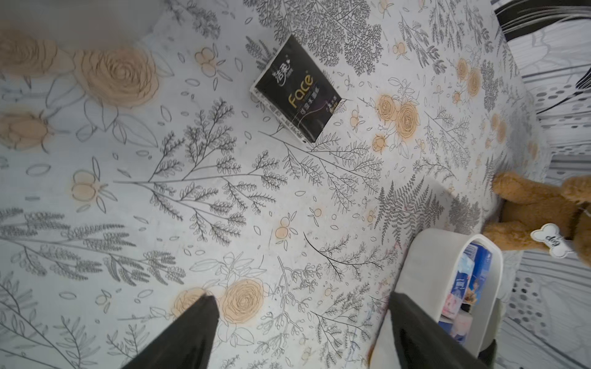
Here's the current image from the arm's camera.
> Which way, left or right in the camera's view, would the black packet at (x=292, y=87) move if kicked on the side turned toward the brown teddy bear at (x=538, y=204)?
left
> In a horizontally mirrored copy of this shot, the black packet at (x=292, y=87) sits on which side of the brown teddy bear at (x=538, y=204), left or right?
right
